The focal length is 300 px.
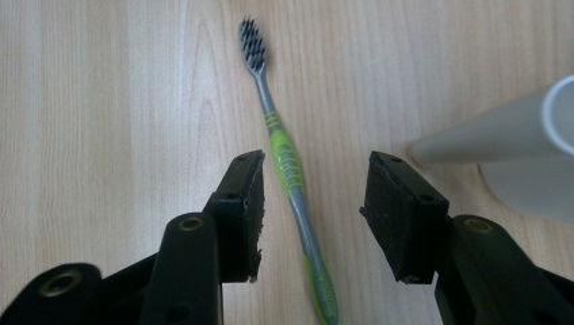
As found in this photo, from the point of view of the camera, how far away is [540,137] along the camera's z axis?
0.259ft

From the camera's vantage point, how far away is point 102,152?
0.570 ft

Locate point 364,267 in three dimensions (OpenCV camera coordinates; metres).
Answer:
(0.045, 0.061, 0.170)

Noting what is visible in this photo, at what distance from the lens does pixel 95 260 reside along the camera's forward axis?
16.9cm

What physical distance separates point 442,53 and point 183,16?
0.524ft

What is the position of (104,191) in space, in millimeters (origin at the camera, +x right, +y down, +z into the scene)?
(-107, 17, 172)

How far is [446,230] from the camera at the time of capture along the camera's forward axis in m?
0.073

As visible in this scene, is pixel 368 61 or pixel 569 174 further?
pixel 368 61

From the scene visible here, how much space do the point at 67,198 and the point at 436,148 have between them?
0.205m

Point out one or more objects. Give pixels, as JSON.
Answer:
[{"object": "pale cup", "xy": [535, 163]}]

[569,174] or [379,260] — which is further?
[379,260]

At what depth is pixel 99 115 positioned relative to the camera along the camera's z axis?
0.175 metres

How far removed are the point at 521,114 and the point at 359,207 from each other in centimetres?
10.0

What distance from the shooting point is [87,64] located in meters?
0.177

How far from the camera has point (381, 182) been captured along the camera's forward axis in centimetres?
9.4

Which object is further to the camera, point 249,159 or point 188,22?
point 188,22

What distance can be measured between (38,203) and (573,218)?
0.920 ft

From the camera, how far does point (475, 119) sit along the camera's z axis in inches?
4.36
